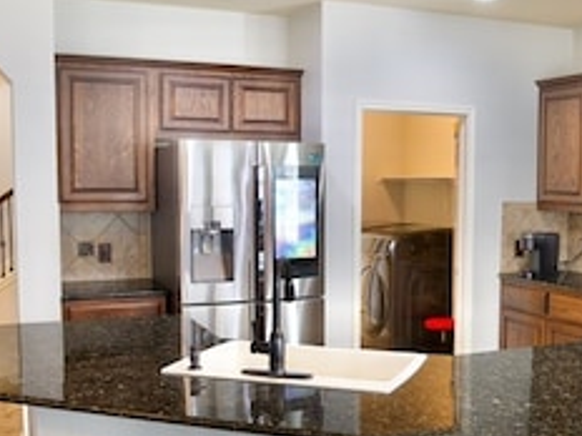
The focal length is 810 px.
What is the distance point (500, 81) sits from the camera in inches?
214

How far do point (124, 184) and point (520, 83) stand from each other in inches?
108

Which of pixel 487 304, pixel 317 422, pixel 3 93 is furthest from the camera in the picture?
pixel 3 93

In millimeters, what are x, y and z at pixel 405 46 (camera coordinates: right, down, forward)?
(745, -1095, 5162)

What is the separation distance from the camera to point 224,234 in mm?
4544

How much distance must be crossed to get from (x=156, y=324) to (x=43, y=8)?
1.88 metres

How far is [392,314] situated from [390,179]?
5.17 ft

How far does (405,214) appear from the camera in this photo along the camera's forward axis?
7.61 metres

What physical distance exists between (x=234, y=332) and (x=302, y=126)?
1423 millimetres

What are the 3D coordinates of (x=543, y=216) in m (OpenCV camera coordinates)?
(1.81, -0.01, 5.62)

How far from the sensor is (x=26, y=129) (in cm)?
438

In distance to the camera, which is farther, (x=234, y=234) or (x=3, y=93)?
(x=3, y=93)

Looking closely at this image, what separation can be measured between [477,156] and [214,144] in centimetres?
192

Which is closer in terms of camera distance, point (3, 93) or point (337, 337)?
point (337, 337)

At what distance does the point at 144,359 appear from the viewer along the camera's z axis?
2.88m

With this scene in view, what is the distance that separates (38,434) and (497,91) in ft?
12.6

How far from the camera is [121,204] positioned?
485 centimetres

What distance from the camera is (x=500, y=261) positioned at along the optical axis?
18.1ft

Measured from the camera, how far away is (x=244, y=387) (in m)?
2.51

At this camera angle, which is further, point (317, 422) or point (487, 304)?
point (487, 304)

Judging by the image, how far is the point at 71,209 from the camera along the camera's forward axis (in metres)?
4.75

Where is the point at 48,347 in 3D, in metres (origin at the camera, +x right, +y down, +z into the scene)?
(-0.89, 0.49, 3.11)

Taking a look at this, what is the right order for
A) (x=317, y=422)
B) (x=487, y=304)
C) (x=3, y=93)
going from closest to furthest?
(x=317, y=422)
(x=487, y=304)
(x=3, y=93)
